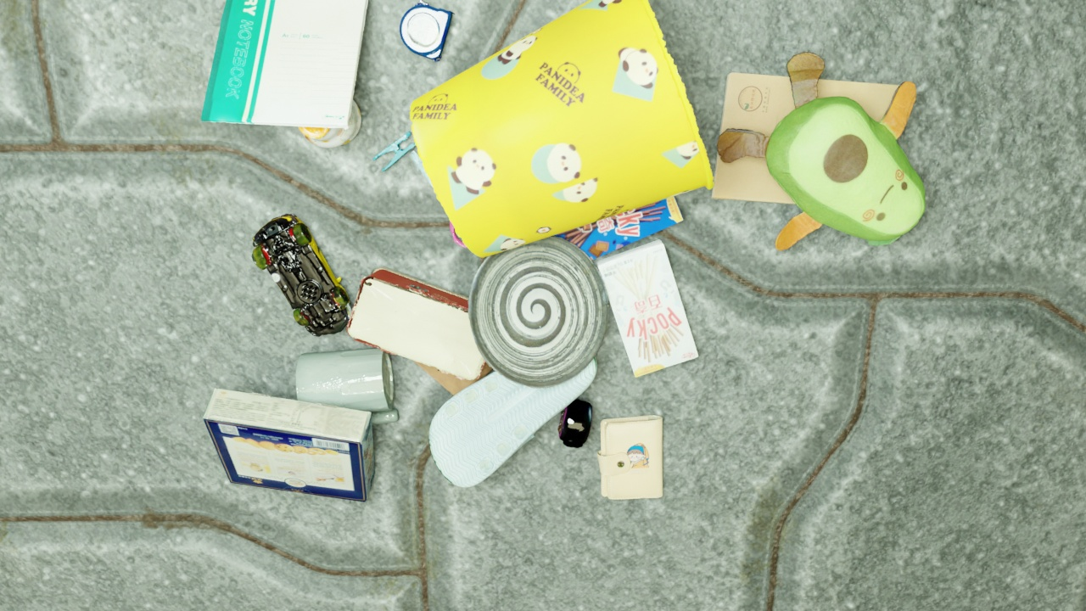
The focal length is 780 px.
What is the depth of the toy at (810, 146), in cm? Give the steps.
Edges: (713, 190), (924, 191)
Actual size ≈ 23.9 cm
Size in pixels = √((924 - 713)² + (191 - 190)²) = 211 px
Distance = focal length × actual size / size in pixels = 780 × 23.9 / 211 = 88.4 cm
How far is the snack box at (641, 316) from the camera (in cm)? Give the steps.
Edges: (628, 249), (666, 367)
Actual size ≈ 15.5 cm
Size in pixels = √((666 - 628)² + (367 - 249)²) = 124 px
Distance = focal length × actual size / size in pixels = 780 × 15.5 / 124 = 97.5 cm
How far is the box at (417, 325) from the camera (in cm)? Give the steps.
Edges: (351, 317), (486, 366)
Actual size ≈ 17.1 cm
Size in pixels = √((486 - 351)² + (366 - 317)²) = 144 px
Distance = focal length × actual size / size in pixels = 780 × 17.1 / 144 = 92.6 cm
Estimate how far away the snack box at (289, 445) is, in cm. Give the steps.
Edges: (206, 426), (375, 452)
Actual size ≈ 20.8 cm
Size in pixels = √((375 - 206)² + (452 - 426)²) = 171 px
Distance = focal length × actual size / size in pixels = 780 × 20.8 / 171 = 94.9 cm
